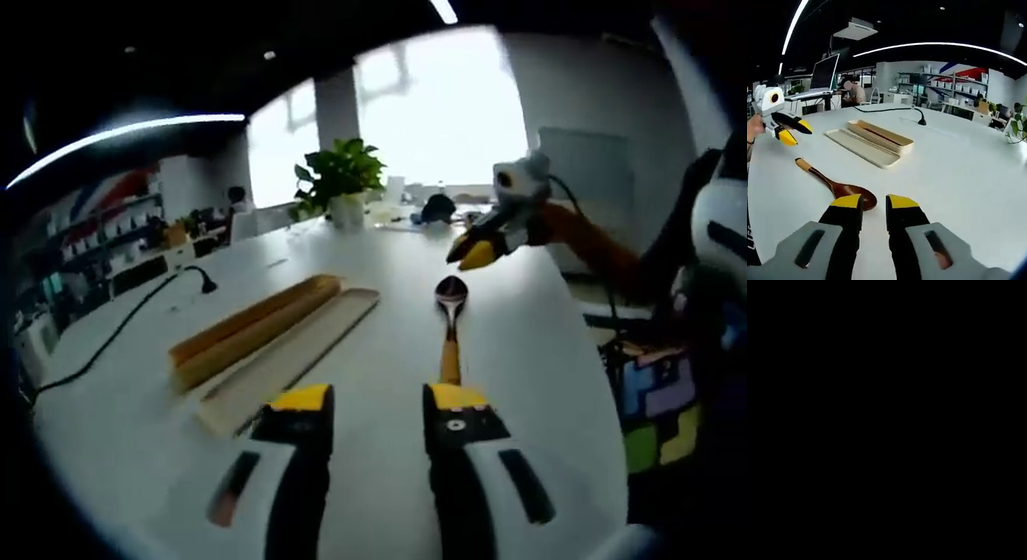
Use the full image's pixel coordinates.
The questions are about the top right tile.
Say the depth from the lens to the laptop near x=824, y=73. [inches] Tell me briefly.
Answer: The laptop near x=824, y=73 is at a depth of 25.1in.
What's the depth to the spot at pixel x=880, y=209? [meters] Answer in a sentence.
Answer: The spot at pixel x=880, y=209 appears at a camera distance of 0.136m.
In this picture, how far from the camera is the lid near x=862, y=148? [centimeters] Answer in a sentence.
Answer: Relative to the camera, the lid near x=862, y=148 sits at a depth of 27.7cm.
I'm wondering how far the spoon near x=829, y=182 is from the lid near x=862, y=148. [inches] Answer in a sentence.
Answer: Measured point to point, the lid near x=862, y=148 and the spoon near x=829, y=182 are 5.2in apart.
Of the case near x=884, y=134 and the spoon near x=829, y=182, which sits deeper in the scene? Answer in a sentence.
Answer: Given the case near x=884, y=134 and the spoon near x=829, y=182, the farther one from the lens is the case.
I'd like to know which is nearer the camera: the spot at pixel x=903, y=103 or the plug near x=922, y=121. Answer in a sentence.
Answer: Looking at the spot at pixel x=903, y=103 and the plug near x=922, y=121, what sits nearer the lens is the plug near x=922, y=121.
